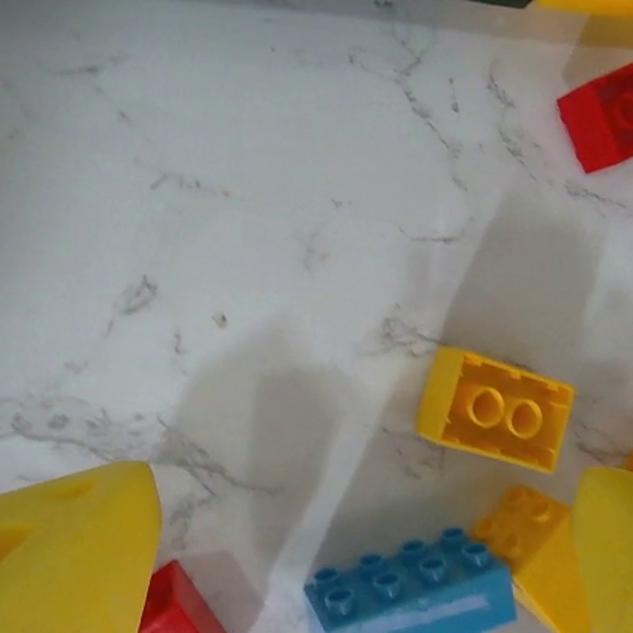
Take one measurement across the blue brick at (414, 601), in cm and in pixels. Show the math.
Actual size ≈ 6.4 cm
Opposite edges: (316, 632), (509, 572)
Size in the image = sqrt((509 - 316)^2 + (632 - 572)^2) = 202 px
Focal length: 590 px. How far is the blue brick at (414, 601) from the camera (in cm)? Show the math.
Distance = focal length * actual size / size in the image = 590 * 6.4 / 202 = 18.7 cm
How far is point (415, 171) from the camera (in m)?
0.213
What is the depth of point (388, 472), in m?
0.210
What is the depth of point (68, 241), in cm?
17.7
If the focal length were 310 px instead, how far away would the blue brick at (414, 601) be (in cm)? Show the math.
Distance = focal length * actual size / size in the image = 310 * 6.4 / 202 = 9.8 cm
